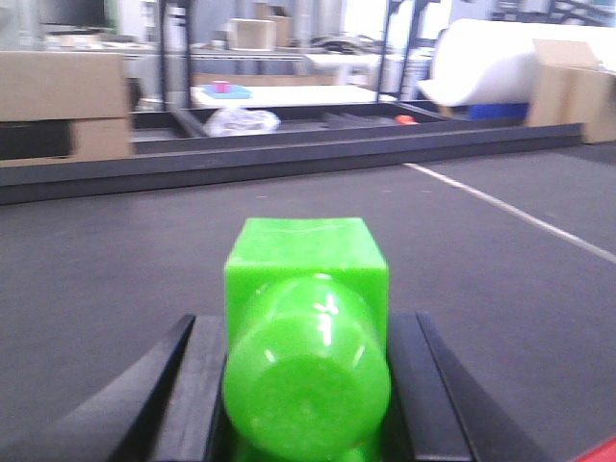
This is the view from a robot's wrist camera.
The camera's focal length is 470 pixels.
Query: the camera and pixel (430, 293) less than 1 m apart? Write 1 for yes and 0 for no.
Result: 1
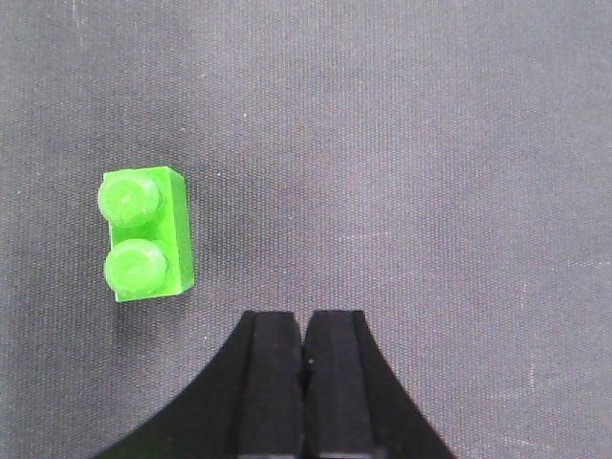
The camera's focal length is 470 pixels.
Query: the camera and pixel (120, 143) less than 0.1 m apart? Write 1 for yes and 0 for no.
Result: 0
